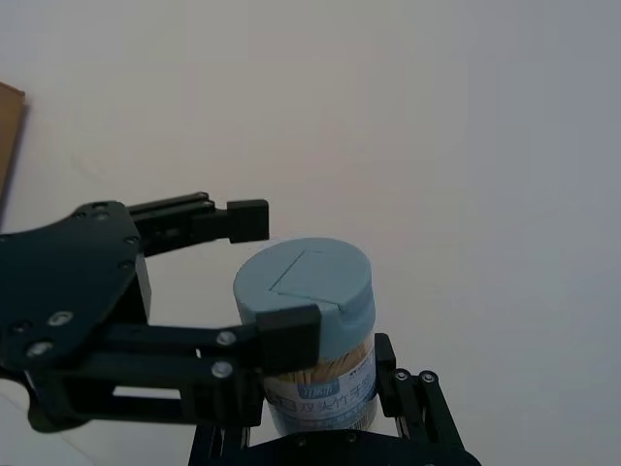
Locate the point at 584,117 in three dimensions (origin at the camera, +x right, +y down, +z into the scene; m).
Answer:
(0.240, -0.101, 0.329)

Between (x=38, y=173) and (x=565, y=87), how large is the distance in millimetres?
731

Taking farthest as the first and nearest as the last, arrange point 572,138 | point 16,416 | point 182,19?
point 16,416 → point 182,19 → point 572,138

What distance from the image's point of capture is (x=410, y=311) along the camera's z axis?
0.381m

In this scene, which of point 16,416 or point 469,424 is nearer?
point 469,424

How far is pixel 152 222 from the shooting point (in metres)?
0.157

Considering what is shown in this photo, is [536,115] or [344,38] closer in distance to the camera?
[536,115]

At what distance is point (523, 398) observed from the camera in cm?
33.6

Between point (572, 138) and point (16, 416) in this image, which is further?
point (16, 416)

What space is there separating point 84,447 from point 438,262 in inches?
21.64

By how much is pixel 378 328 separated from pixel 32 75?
696 millimetres

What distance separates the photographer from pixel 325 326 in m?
0.112

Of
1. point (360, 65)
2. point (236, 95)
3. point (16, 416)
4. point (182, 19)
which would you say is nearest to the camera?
point (360, 65)

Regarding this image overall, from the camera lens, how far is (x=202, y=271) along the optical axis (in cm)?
48.4

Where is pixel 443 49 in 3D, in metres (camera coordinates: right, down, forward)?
(0.135, -0.185, 0.380)

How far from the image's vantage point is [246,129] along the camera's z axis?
476mm

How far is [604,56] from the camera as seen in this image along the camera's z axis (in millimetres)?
323

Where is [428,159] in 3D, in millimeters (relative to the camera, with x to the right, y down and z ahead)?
(121, -75, 386)

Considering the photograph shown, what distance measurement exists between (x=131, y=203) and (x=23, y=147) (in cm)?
27.3

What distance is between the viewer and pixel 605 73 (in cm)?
32.2

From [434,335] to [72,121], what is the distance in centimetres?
61.0

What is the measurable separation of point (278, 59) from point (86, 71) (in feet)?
1.103

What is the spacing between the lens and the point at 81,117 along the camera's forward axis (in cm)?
59.0
